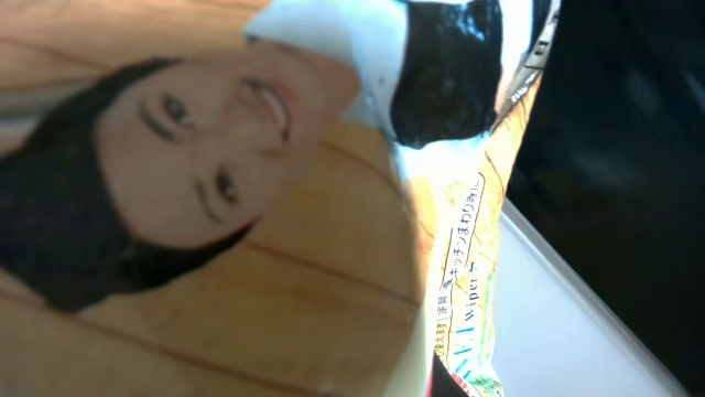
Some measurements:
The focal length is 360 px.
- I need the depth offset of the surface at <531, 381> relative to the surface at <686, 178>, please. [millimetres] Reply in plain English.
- The gap is 301 millimeters.
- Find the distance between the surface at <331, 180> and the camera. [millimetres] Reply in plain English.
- Around 63 millimeters.
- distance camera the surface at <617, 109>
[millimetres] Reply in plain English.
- 569 millimeters.
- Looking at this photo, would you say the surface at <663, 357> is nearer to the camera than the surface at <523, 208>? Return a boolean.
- False
